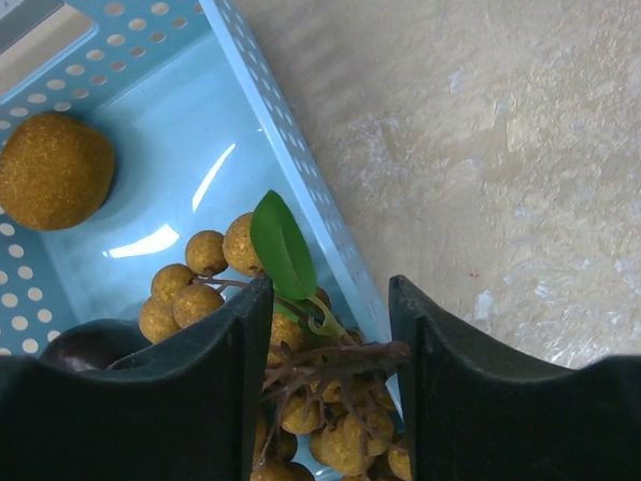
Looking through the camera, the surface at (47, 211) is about 23.7 cm away.
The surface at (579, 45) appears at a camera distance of 19.7 cm.
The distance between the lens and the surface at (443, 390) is 7.6 cm.
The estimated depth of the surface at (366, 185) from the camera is 23.0 cm.
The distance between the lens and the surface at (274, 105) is 18.1 cm.
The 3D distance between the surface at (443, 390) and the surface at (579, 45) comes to 20.0 cm.
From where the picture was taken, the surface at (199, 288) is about 17.9 cm away.
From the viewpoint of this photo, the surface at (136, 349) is 23.2 cm away.
